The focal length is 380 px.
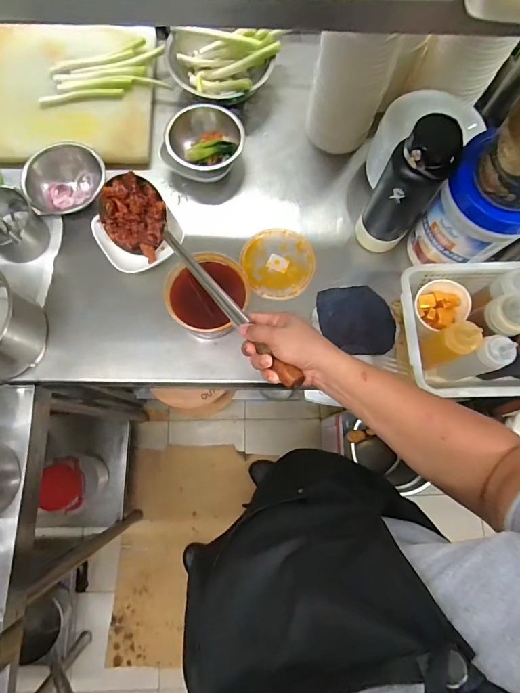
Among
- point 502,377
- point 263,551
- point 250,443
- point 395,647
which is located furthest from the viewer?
point 250,443

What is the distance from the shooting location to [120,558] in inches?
50.21

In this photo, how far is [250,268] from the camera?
2.378ft

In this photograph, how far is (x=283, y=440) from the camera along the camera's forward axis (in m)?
1.381

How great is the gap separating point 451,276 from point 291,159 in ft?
1.258

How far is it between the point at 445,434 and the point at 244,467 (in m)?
1.043

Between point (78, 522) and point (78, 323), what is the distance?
0.738 metres

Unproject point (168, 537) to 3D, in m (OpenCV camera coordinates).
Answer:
(-0.314, 0.652, 1.309)

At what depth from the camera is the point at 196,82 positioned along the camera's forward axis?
2.486 ft

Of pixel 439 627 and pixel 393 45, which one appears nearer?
pixel 439 627

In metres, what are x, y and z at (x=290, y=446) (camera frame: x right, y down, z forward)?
(0.108, 0.359, 1.374)

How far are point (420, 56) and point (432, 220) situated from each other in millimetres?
334

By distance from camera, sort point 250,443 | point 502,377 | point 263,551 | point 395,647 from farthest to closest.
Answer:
point 250,443, point 502,377, point 263,551, point 395,647

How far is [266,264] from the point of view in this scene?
2.389 feet

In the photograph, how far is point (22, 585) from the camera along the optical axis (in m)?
0.641

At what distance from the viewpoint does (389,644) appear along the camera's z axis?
20.1 centimetres

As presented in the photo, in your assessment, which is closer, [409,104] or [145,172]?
[409,104]

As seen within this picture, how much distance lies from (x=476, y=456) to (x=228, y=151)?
66.3 cm

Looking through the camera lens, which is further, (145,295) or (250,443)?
(250,443)

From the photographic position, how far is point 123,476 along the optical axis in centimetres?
119.7

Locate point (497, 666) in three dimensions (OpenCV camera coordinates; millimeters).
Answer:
(110, 149, 178)

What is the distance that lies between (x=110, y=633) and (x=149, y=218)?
1.305 metres

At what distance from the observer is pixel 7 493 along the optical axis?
0.656 meters
